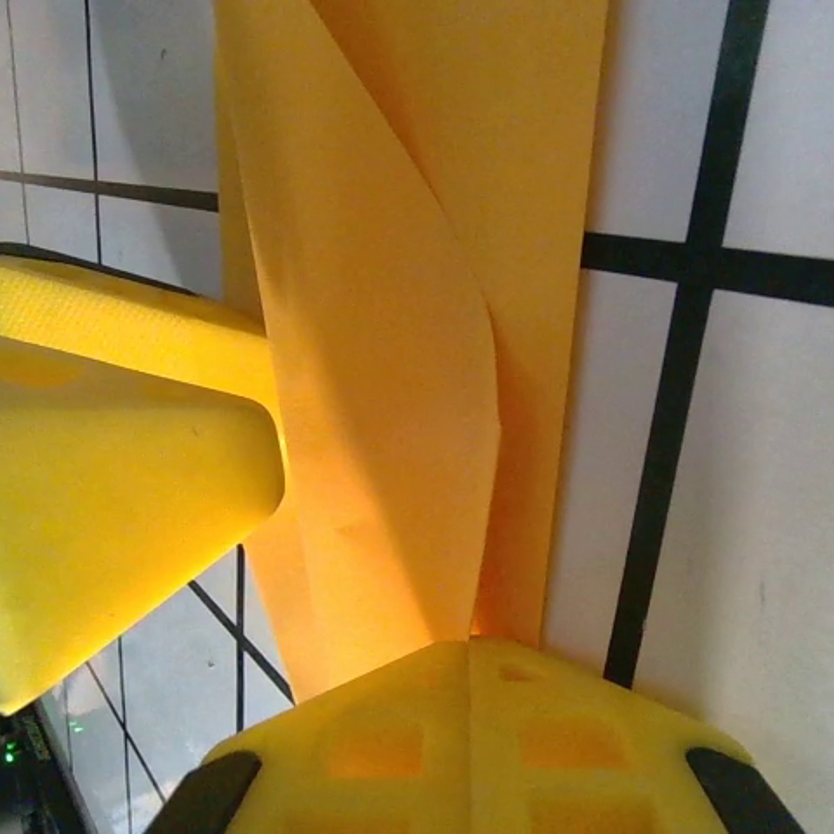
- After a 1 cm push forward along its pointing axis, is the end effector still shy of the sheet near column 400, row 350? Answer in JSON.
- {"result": true}
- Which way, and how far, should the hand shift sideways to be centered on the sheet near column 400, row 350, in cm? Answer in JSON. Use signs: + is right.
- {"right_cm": -0.9}
